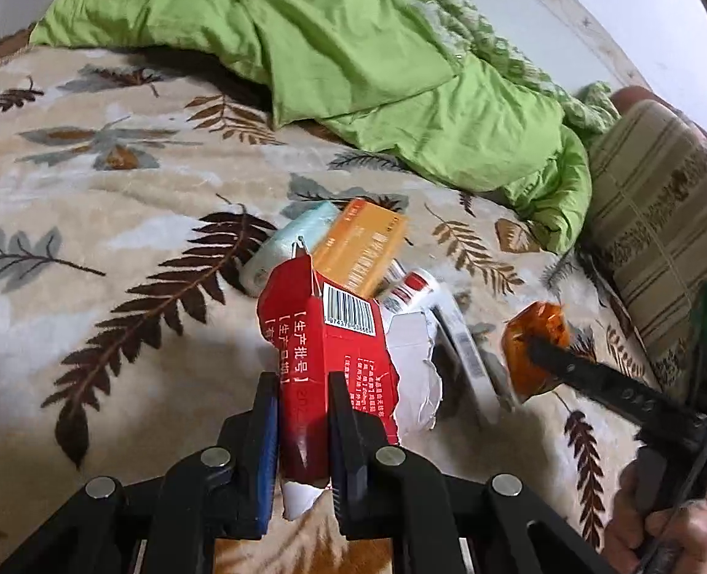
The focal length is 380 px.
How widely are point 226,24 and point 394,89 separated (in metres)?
0.253

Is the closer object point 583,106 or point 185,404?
point 185,404

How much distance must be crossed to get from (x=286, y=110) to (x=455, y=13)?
19.38 inches

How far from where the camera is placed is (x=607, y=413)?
1.189 ft

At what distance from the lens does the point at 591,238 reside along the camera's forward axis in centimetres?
73.8

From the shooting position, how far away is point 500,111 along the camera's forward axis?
0.600 metres

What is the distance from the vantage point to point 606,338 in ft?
1.691

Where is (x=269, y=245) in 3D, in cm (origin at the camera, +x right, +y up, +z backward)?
(-5.0, 2.5, -22.2)

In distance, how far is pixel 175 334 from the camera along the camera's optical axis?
0.195m

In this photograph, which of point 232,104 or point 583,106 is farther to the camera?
point 583,106

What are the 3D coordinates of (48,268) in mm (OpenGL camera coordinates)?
(-180, 11, -172)

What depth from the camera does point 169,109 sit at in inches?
14.37

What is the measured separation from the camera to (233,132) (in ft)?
1.281

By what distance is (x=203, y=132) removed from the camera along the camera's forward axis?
0.363 meters

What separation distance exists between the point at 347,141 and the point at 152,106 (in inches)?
11.12

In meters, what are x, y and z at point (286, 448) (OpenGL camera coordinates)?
(-0.018, -0.045, -0.098)

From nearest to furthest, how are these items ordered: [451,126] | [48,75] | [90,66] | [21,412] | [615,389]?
[21,412] < [615,389] < [48,75] < [90,66] < [451,126]

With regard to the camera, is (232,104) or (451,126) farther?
(451,126)

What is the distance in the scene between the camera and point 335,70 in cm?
44.7

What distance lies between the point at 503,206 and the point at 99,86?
73.9 cm

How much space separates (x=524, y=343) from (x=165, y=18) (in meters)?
0.540

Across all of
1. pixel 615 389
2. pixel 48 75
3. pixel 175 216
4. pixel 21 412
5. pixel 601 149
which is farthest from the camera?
pixel 601 149

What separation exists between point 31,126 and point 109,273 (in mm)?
222
